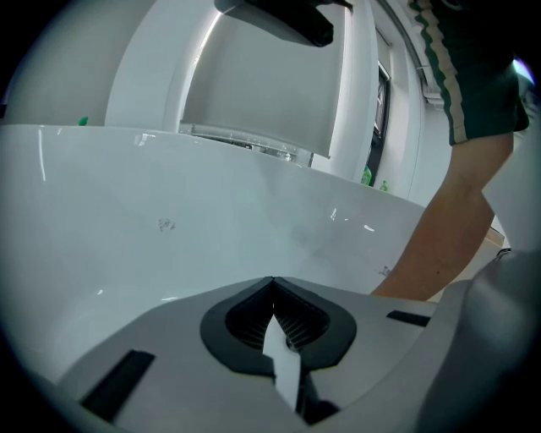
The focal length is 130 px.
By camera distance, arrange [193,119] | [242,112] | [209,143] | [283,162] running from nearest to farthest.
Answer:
[209,143]
[283,162]
[193,119]
[242,112]

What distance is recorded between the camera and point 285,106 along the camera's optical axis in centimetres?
46.9

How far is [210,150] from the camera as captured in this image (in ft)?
0.76

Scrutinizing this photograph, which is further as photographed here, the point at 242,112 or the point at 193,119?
the point at 242,112

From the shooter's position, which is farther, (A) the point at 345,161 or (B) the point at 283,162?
(A) the point at 345,161

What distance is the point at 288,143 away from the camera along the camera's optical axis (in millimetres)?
542

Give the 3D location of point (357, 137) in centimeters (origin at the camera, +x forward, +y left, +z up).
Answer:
(52.1, -43.9, 40.2)

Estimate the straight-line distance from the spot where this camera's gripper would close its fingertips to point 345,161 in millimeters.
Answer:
719

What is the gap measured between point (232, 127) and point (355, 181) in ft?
2.09

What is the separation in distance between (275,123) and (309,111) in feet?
0.68

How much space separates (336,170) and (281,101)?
0.46 meters

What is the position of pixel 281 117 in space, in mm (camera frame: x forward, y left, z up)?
(485, -47, 441)

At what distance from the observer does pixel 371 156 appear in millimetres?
1040

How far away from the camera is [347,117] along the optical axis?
53.8 centimetres

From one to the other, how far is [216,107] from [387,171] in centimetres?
142.3

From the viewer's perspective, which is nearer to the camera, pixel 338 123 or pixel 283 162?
pixel 283 162

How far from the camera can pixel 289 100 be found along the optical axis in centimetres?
46.3

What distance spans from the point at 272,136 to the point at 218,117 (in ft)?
0.78

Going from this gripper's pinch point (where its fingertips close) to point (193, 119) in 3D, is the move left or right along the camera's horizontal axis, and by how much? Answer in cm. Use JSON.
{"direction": "left", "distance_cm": 29.6}

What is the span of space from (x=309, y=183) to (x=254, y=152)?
0.503 ft

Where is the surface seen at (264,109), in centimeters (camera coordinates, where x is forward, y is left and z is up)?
(44.7, 3.0, 45.0)

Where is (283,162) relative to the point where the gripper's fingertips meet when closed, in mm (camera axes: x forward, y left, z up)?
(176, -21, 178)

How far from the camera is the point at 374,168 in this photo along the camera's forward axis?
1.04 metres

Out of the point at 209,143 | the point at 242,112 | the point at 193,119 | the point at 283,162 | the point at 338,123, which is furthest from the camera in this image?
the point at 338,123

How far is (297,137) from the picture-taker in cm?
55.1

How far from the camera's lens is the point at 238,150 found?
25.3 cm
